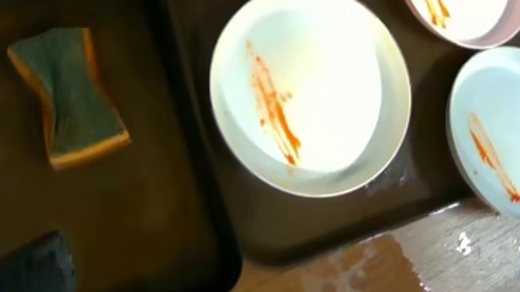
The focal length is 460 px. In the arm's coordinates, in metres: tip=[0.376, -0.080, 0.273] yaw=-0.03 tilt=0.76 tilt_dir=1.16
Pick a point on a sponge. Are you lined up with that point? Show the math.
Sponge: pixel (66, 97)
Spot straight below the gripper: (179, 214)
Error right in the image: about -0.086 m
Error up in the image: about 0.080 m
Image right, in the arm's axes = (cos(yaw), sin(yaw)) = (cos(-0.03), sin(-0.03)) = (1.000, -0.030)
Image up, in the arm's axes = (-sin(yaw), cos(yaw)) = (0.030, 1.000)
Move = error right * image right + error up * image up = -0.086 * (1.000, -0.030) + 0.080 * (0.030, 1.000) = (-0.084, 0.083) m
Target = tip + move = (0.376, -0.080) + (-0.084, 0.083) = (0.292, 0.003) m
Length of the move = sqrt((-0.084)^2 + 0.083^2) = 0.118 m
Lined up (within 0.02 m)? 0.118 >= 0.02, so no
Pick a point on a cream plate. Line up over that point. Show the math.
Cream plate: pixel (311, 90)
Spot straight below the gripper: (179, 214)
Error right in the image: about 0.109 m
Error up in the image: about 0.109 m
Image right, in the arm's axes = (cos(yaw), sin(yaw)) = (cos(-0.03), sin(-0.03)) = (1.000, -0.030)
Image up, in the arm's axes = (-sin(yaw), cos(yaw)) = (0.030, 1.000)
Move = error right * image right + error up * image up = 0.109 * (1.000, -0.030) + 0.109 * (0.030, 1.000) = (0.112, 0.106) m
Target = tip + move = (0.376, -0.080) + (0.112, 0.106) = (0.488, 0.026) m
Length of the move = sqrt(0.112^2 + 0.106^2) = 0.154 m
Already lined up (within 0.02 m)? 0.154 >= 0.02, so no
